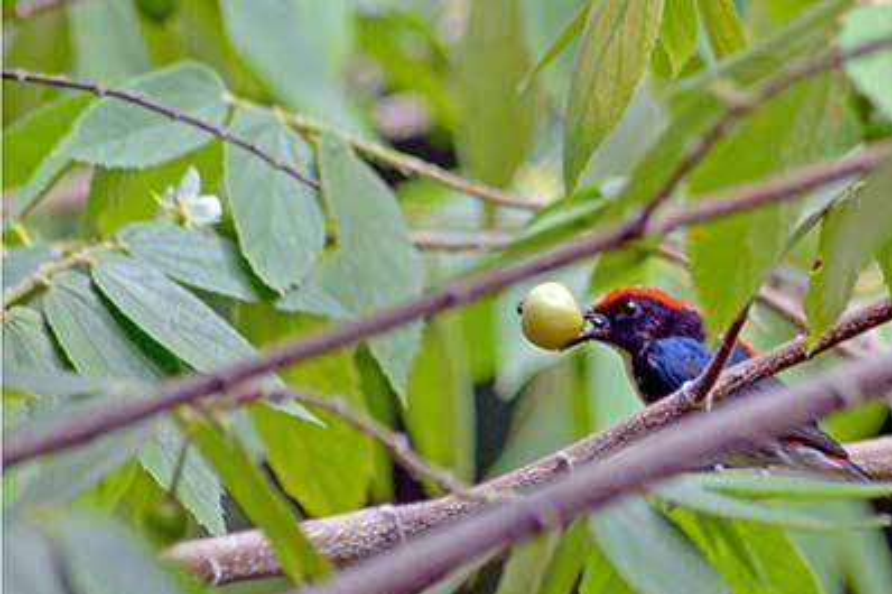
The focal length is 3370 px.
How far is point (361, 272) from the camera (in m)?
0.784
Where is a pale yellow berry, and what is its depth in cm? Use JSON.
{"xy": [550, 317], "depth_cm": 71.6}
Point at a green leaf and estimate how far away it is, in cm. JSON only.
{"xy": [370, 254], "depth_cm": 78.4}
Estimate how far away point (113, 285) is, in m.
0.701
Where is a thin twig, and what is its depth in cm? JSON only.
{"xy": [406, 162], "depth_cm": 81.7}
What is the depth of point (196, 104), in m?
0.783
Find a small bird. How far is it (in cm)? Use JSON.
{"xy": [684, 359], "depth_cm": 101.3}
